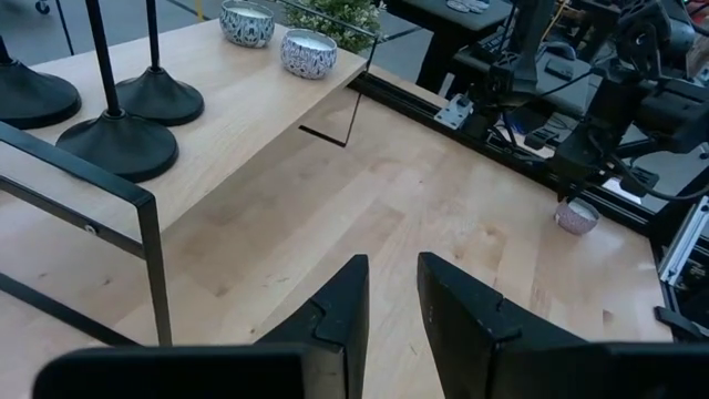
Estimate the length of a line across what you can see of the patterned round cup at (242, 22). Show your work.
Physical span ≈ 6.1 cm
Opposite edges: (219, 19), (274, 28)
Span in the image = √((274 − 219)² + (28 − 19)²) = 56 px
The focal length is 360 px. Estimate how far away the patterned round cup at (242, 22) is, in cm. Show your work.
Depth = focal length × physical span / span in the image = 360 × 6.1 / 56 = 39.2 cm
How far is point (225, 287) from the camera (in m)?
0.349
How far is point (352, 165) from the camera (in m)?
0.557
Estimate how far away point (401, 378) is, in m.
0.327
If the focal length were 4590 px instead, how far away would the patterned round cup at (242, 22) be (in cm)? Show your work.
Depth = focal length × physical span / span in the image = 4590 × 6.1 / 56 = 500.0 cm
